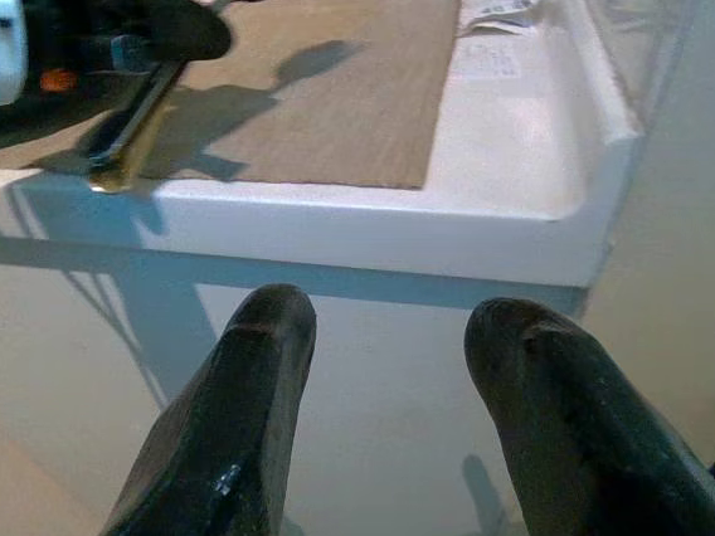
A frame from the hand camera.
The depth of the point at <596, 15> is 0.24 m.
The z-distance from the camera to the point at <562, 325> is 0.08 m.
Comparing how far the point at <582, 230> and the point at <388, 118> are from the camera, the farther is the point at <388, 118>.
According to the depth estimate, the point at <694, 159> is 0.17 m from the camera.
